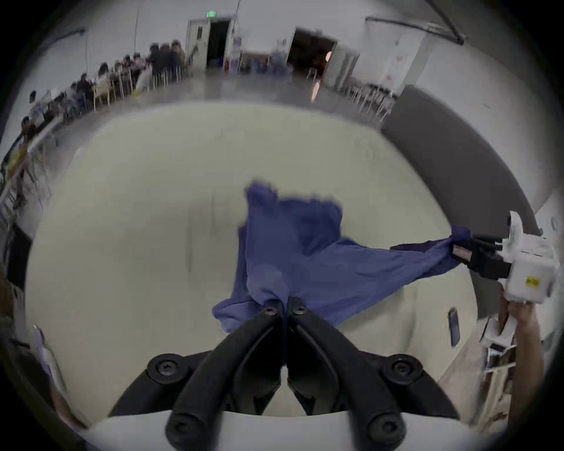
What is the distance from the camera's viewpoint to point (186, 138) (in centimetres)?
43.1

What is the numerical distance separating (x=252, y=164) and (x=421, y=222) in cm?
63.4

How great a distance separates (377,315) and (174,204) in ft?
1.653

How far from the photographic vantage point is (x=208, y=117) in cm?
51.7

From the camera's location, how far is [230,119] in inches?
20.88

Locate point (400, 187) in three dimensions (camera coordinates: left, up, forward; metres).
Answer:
(-0.482, 0.156, 0.561)

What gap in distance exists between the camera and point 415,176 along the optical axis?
680 millimetres

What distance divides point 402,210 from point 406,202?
0.079 metres

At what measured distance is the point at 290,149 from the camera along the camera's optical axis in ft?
1.626

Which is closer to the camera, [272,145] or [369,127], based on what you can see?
[272,145]

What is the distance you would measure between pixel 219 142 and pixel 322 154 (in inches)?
13.21

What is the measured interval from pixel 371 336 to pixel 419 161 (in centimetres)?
106.9

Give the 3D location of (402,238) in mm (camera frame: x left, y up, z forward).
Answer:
(-365, -37, 422)

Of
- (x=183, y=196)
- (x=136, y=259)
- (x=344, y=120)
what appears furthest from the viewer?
(x=344, y=120)

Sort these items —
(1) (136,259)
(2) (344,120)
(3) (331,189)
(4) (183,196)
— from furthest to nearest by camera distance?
(2) (344,120) → (3) (331,189) → (4) (183,196) → (1) (136,259)

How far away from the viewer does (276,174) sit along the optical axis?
0.422 meters

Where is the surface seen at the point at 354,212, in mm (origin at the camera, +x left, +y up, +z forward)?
(-193, 35, 418)

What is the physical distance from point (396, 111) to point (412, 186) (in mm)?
724

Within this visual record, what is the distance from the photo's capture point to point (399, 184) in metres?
0.572

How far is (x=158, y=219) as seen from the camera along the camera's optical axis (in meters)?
0.287

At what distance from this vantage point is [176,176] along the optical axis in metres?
0.350

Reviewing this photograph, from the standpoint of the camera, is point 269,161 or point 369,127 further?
point 369,127

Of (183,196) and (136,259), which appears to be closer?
(136,259)
